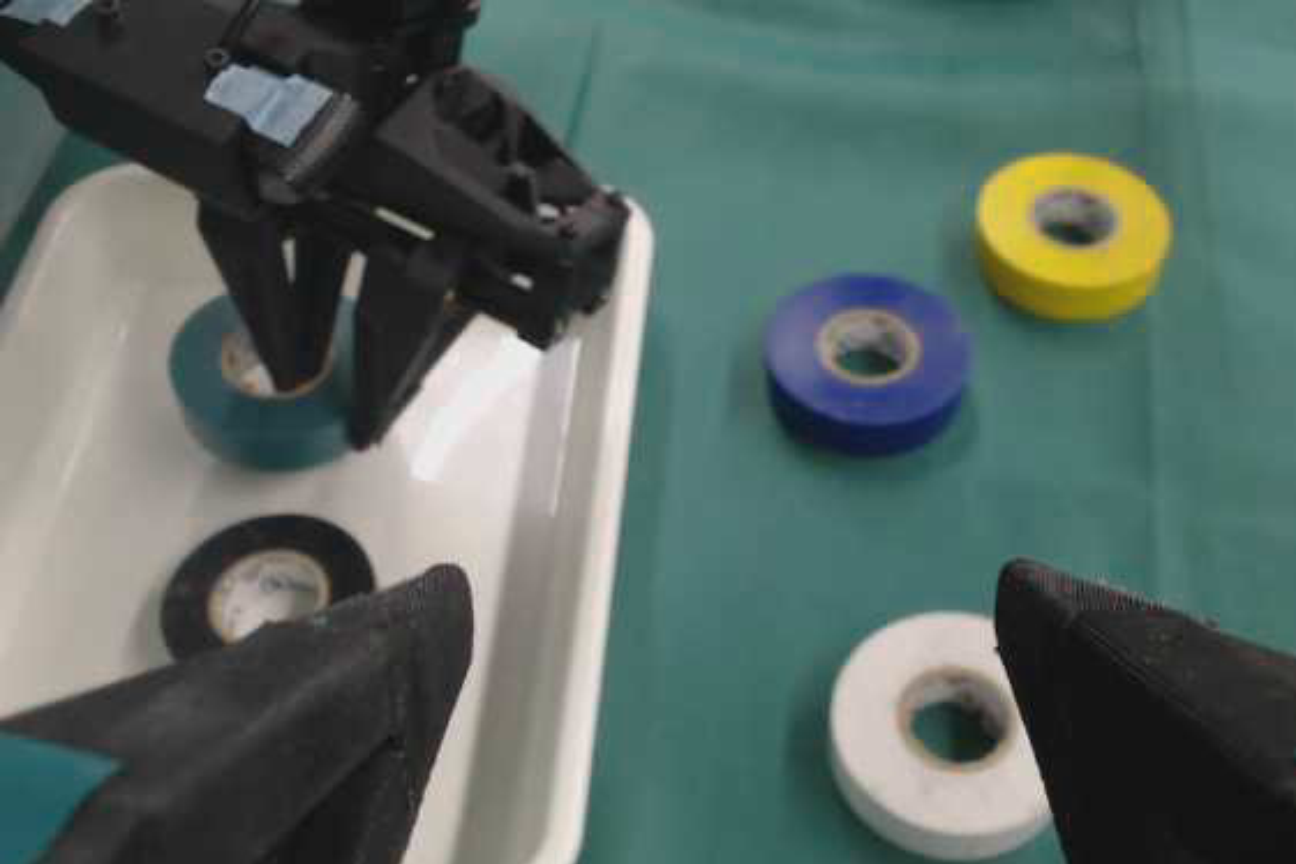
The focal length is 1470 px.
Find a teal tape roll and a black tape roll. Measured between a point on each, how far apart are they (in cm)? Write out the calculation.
Teal tape roll: at (259, 433), depth ≈ 48.2 cm
Black tape roll: at (273, 567), depth ≈ 48.1 cm
Offset in the image plane ≈ 4.4 cm
Depth offset = 48.2 − 48.1 = 0.1 cm
Distance = √(offset in the image plane² + depth offset²) = √(4.4² + 0.1²) = 4.4 cm
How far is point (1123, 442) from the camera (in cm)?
53.9
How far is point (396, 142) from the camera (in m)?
0.380
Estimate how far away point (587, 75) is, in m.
0.661
